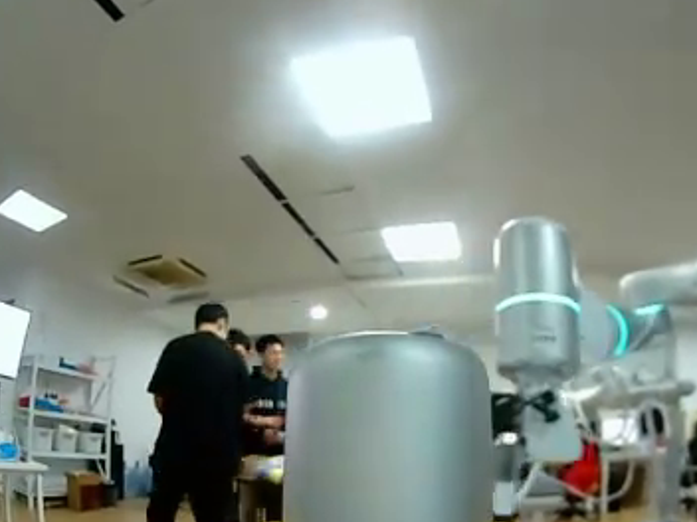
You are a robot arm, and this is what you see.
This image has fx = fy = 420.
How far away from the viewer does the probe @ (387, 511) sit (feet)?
0.2
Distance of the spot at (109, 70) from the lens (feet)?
6.0
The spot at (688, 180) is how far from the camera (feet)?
7.4
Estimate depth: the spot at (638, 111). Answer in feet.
6.2
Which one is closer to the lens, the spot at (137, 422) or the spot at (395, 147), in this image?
spot at (395, 147)
